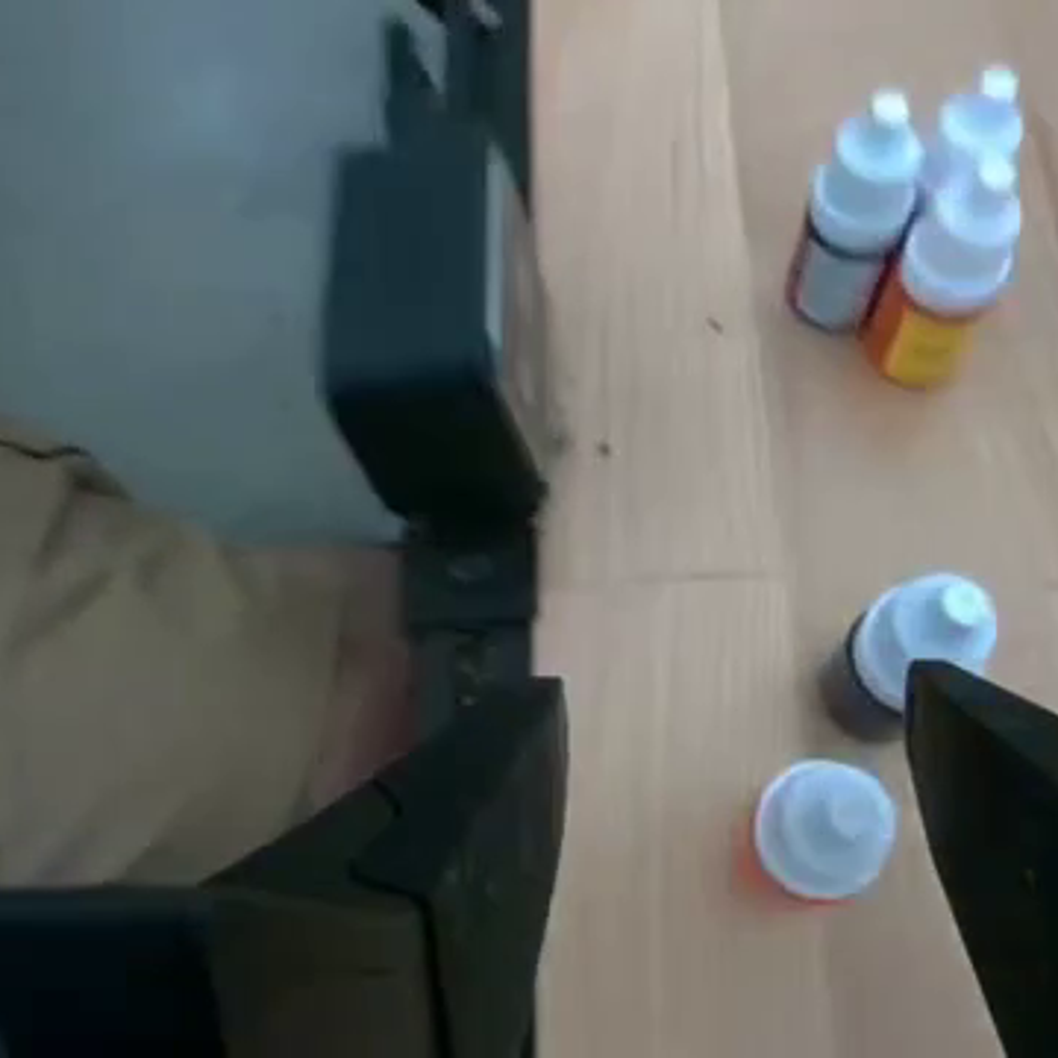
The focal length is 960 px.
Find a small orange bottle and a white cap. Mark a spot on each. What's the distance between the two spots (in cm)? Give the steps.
Small orange bottle: at (947, 280), depth ≈ 16.2 cm
White cap: at (830, 812), depth ≈ 11.3 cm
Gap in the image plane ≈ 8.1 cm
Depth gap = 16.2 - 11.3 = 4.9 cm
Straight-line distance = √(gap in the image plane² + depth gap²) = √(8.1² + 4.9²) = 9.5 cm
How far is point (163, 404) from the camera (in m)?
1.062
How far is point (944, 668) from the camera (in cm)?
10.4
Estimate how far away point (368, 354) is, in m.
0.128
